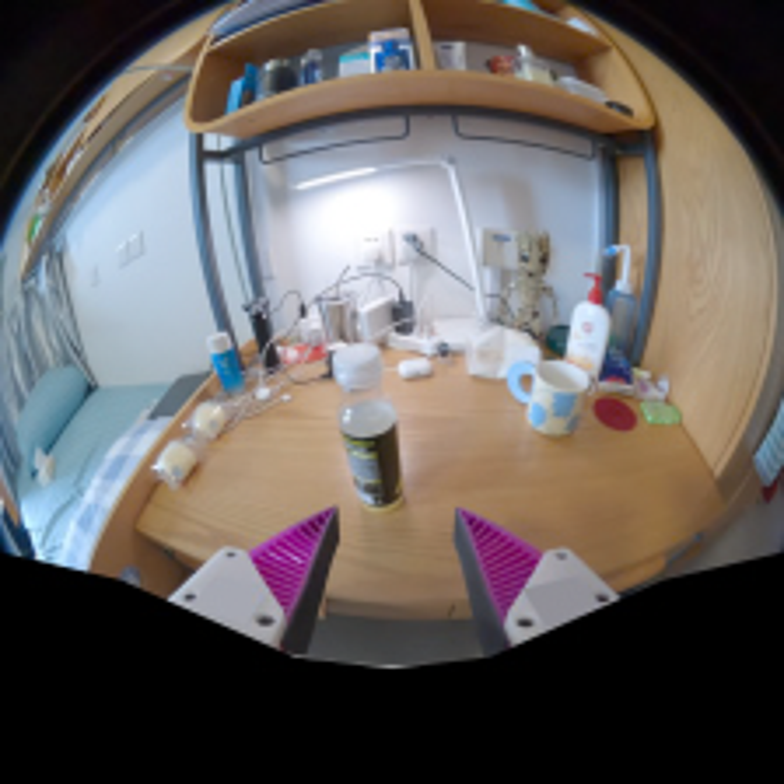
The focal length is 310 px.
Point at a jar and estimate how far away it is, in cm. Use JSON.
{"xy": [365, 418], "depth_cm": 24.2}
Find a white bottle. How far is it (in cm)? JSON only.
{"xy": [589, 334], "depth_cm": 45.4}
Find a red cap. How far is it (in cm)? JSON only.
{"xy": [593, 295], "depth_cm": 42.6}
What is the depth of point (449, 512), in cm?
30.5
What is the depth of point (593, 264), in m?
0.593
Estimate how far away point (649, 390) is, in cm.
42.5
